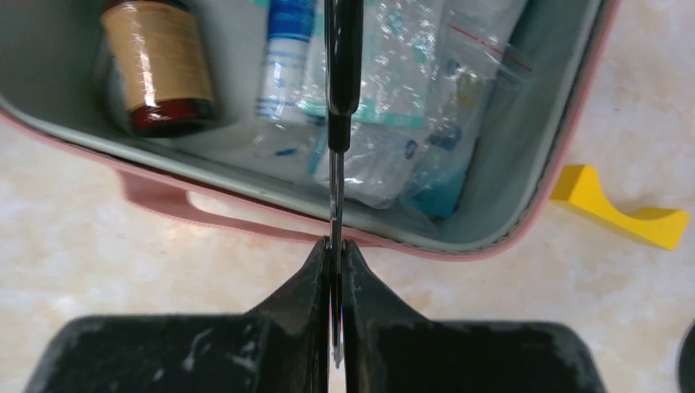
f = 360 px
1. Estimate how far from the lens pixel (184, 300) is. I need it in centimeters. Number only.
23.2
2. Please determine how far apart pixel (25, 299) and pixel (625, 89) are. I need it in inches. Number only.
16.5
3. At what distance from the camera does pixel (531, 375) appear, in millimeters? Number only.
31
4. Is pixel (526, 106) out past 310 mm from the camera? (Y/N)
N
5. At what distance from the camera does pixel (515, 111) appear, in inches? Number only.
7.2
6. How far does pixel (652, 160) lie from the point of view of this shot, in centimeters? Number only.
23.8
